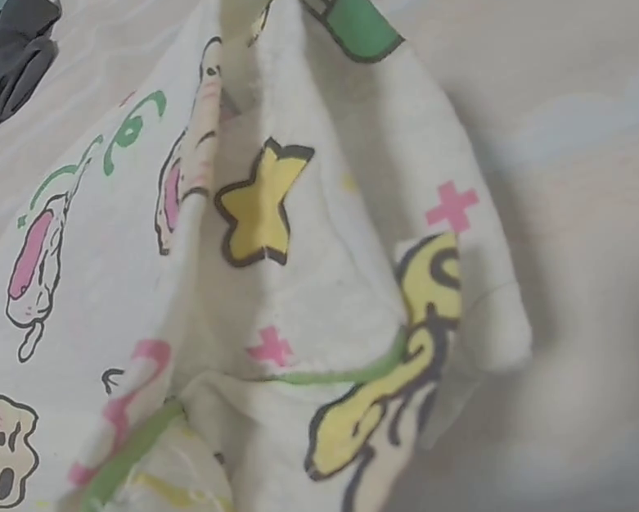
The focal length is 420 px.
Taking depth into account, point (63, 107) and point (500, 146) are 30.2 cm apart.
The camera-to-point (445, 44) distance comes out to 12.6 cm.
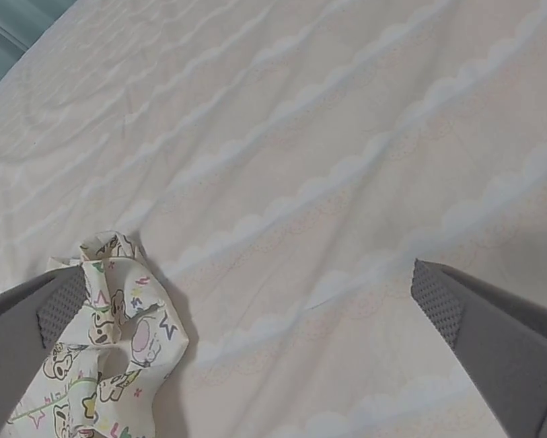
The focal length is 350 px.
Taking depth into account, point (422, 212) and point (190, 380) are 19.6 cm apart.
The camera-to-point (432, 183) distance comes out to 20.8 cm.
